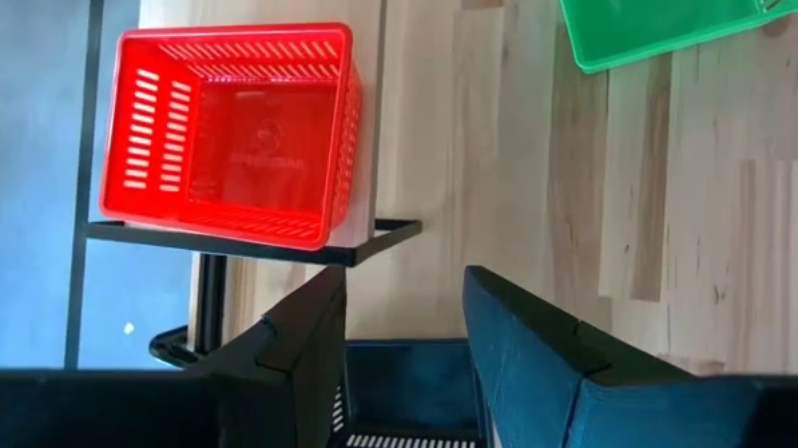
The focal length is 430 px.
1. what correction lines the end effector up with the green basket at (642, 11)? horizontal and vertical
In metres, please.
Right: 0.209 meters, up: 0.090 meters.
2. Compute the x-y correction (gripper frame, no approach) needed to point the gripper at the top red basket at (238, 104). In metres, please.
Left: 0.104 meters, up: 0.023 meters.
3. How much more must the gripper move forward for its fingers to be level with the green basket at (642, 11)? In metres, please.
~0.291 meters.
